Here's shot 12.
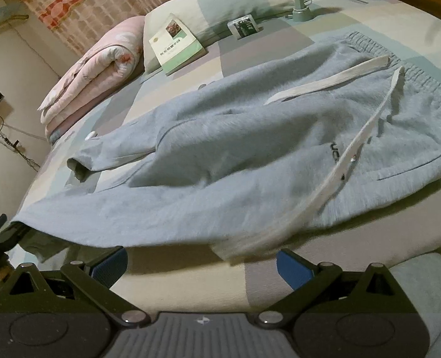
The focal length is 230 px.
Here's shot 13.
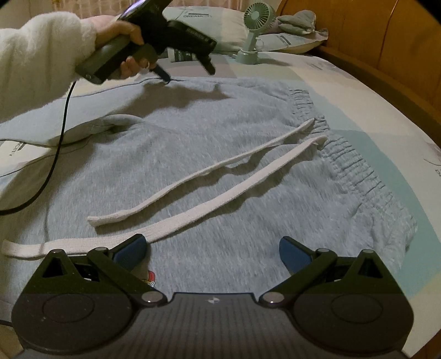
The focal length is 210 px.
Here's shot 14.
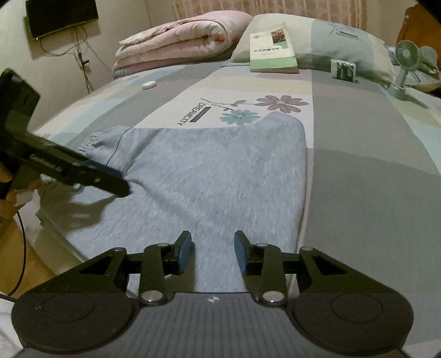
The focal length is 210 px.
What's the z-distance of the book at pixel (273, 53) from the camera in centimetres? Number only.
58.6
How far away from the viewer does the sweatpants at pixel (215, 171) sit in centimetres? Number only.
21.9
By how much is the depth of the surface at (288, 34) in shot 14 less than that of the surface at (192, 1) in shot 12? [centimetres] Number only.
13.4
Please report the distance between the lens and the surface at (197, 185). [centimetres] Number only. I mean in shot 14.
20.6
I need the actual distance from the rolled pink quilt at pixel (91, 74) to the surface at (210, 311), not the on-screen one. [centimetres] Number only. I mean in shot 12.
115.1
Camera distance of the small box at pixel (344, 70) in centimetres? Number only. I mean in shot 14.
45.4
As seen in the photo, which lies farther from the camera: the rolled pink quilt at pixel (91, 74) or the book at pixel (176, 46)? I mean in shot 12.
rolled pink quilt
